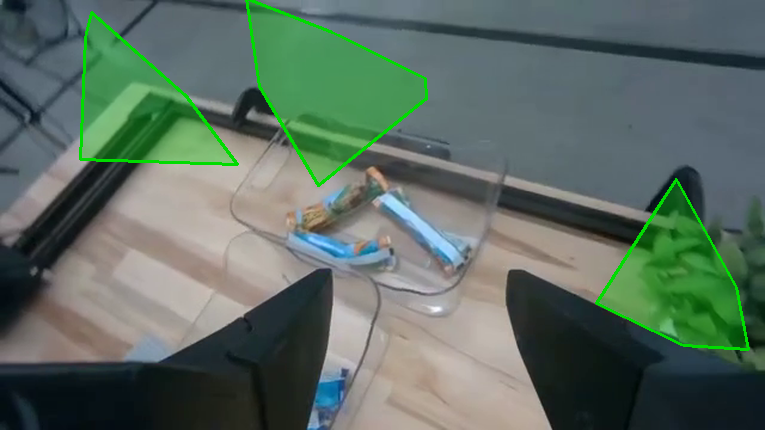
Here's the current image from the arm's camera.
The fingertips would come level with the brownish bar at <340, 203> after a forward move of 35.5 centimetres.
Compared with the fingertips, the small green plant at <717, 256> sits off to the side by 22.8 centimetres to the right.
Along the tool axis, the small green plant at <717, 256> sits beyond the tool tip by 15.2 centimetres.
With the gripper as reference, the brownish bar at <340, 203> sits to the left.
